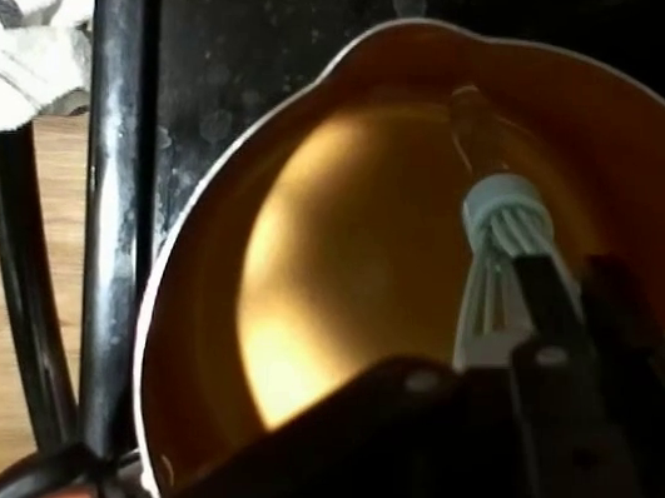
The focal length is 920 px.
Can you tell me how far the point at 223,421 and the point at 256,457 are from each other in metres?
0.31

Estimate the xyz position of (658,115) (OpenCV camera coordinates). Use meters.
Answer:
(0.113, -0.046, 0.310)

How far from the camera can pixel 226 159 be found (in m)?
0.28

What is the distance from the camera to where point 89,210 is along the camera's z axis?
0.41 meters

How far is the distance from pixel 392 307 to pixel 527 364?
30.1 cm

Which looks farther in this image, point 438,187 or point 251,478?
point 438,187

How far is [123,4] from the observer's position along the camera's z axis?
40.2cm

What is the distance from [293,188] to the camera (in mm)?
413

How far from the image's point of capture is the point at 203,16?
1.364 ft

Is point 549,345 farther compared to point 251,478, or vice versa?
point 549,345

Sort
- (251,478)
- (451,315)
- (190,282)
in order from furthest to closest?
(451,315)
(190,282)
(251,478)

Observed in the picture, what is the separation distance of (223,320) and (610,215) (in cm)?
17.9

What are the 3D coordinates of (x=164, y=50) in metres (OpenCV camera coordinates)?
(-0.074, -0.089, 0.414)

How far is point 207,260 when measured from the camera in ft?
1.31

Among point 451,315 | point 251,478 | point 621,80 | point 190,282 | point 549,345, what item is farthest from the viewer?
point 451,315

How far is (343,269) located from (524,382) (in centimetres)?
30.1

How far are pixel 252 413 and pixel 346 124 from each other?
13.6cm

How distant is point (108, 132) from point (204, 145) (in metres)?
0.04

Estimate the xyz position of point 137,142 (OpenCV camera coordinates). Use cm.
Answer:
(-8.5, -4.7, 40.8)

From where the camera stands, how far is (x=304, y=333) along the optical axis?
420mm

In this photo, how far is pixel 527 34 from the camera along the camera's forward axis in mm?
440

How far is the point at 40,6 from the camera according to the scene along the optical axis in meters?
0.46

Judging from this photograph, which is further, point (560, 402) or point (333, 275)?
point (333, 275)
